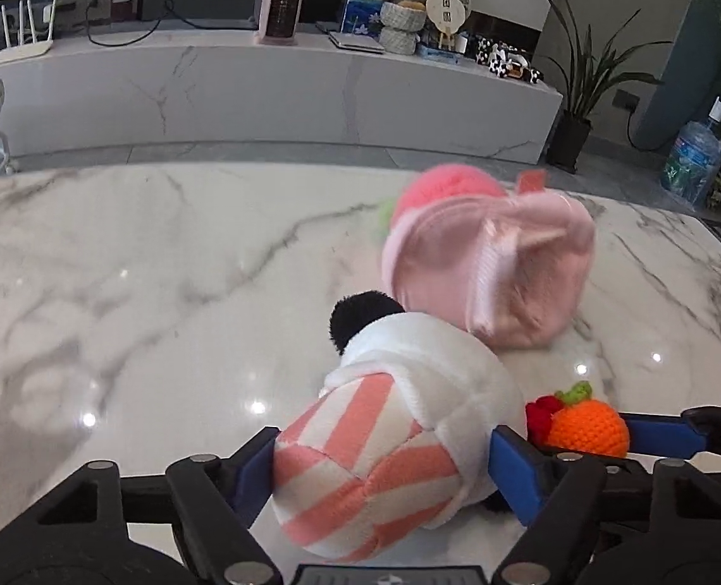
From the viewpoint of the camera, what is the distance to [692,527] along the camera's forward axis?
5.6 centimetres

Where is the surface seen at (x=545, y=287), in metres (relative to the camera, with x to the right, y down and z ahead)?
(0.107, -0.004, 0.259)

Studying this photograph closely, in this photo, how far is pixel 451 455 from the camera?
0.419 ft

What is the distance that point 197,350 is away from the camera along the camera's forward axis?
0.235 m

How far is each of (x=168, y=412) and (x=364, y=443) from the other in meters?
0.124

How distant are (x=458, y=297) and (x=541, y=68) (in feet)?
6.047

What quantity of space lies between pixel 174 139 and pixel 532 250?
1.307 m

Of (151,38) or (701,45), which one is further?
(701,45)

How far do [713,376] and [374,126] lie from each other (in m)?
1.307

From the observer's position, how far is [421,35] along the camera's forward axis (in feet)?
4.564

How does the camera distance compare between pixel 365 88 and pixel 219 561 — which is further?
pixel 365 88

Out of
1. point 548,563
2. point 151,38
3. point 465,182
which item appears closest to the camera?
point 548,563

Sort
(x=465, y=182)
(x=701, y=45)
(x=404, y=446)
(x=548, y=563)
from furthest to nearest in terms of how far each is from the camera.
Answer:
1. (x=701, y=45)
2. (x=465, y=182)
3. (x=404, y=446)
4. (x=548, y=563)

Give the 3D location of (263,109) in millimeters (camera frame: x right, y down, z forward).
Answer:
(-289, -541, 1302)

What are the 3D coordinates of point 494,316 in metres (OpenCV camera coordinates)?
(0.072, 0.012, 0.245)

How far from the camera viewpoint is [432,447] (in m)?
0.125

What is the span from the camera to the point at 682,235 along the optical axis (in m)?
0.501

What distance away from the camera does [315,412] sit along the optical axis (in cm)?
13.4

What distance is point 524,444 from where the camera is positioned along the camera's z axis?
12.0 centimetres

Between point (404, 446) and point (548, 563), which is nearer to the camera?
point (548, 563)

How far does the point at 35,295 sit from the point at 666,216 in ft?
2.241

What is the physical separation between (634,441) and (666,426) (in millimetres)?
18

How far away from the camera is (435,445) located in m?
0.126
